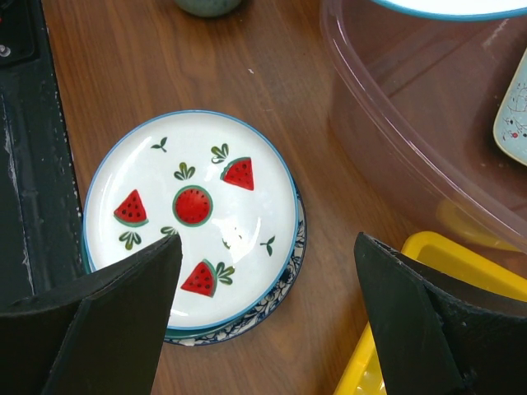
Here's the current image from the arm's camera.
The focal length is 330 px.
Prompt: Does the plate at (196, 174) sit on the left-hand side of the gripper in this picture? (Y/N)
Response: Y

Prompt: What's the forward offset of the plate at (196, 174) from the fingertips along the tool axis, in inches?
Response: 5.6

